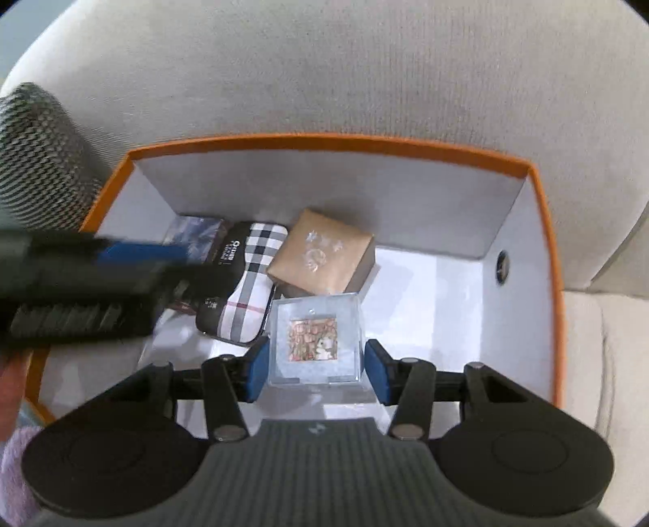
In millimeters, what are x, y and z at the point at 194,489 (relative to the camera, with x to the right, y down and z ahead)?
(-20, 34, 37)

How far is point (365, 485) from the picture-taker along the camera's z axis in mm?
41

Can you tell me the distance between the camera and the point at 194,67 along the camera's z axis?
6.35 inches

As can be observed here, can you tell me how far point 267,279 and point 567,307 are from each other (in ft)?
0.836

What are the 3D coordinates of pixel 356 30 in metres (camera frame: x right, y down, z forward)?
(0.020, -0.134, 0.128)

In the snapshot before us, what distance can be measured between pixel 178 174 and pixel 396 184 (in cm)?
15.7

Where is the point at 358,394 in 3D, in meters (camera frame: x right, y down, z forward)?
(0.026, 0.080, 0.196)

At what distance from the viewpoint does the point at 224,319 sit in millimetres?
202

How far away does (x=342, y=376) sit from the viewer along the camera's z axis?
0.401 feet

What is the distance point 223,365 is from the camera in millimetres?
94

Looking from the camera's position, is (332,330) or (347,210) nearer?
(332,330)

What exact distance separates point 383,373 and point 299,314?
0.179 feet

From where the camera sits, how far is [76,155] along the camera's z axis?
0.181 m

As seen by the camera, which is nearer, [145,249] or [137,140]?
[145,249]

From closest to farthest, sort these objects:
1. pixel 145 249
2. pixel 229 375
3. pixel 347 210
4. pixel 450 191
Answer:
pixel 229 375 < pixel 145 249 < pixel 450 191 < pixel 347 210

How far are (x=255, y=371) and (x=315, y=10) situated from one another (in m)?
0.183

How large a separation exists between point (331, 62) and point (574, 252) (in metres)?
0.231

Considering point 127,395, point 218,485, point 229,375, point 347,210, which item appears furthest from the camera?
point 347,210

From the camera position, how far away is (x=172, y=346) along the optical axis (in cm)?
22.8

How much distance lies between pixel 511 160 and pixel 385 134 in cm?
7.7

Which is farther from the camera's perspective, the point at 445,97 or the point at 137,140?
the point at 137,140

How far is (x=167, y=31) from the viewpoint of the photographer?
14.1 centimetres

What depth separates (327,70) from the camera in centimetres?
15.0
